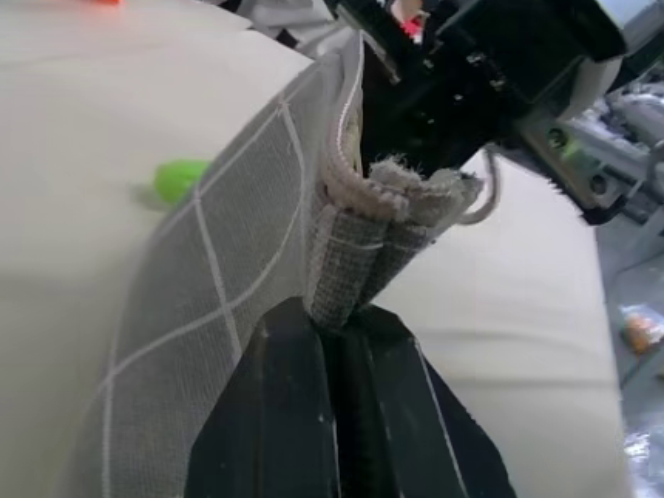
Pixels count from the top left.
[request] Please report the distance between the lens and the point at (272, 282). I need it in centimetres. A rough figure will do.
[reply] About 13 cm from the camera.
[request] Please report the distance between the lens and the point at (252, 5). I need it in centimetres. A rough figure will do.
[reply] About 100 cm from the camera.
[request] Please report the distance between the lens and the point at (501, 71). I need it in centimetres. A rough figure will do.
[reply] About 18 cm from the camera.
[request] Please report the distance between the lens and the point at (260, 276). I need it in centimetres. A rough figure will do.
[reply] About 14 cm from the camera.
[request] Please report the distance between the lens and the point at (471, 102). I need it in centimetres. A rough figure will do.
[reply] About 19 cm from the camera.
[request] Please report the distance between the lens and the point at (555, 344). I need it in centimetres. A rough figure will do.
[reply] About 38 cm from the camera.
